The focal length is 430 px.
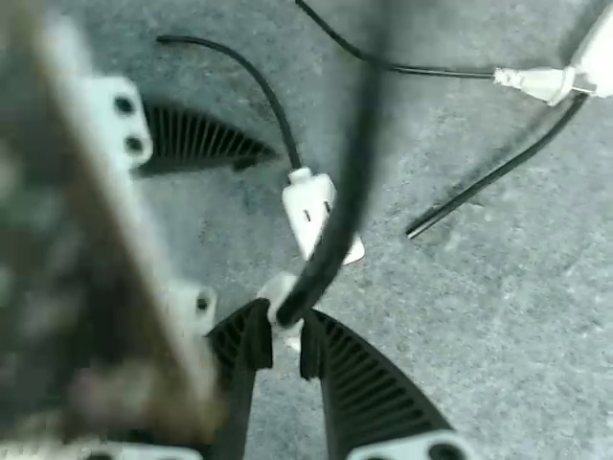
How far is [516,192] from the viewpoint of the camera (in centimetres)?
24.3

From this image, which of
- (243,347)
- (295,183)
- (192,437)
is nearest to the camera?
(192,437)

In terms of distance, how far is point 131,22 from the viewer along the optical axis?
24.8 centimetres

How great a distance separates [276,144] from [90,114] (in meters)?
0.139

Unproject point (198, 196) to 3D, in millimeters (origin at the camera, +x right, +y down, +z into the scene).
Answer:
(-66, -19, 241)

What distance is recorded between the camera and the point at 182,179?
0.791ft

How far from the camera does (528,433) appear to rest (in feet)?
0.764

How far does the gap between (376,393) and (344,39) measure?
214 millimetres

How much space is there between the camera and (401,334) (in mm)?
235

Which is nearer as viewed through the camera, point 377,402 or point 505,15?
point 377,402

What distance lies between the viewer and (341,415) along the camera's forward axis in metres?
0.085

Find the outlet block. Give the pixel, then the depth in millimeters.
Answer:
(316, 216), 222 millimeters

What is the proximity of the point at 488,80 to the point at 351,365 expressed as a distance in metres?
0.211

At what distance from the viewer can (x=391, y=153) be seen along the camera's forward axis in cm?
24.3

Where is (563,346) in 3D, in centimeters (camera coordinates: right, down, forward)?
(13.4, 6.3, 23.6)

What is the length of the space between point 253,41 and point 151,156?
0.148 m

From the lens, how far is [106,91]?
112 mm

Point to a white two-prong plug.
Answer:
[275,290]

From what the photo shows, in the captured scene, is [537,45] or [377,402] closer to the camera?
[377,402]
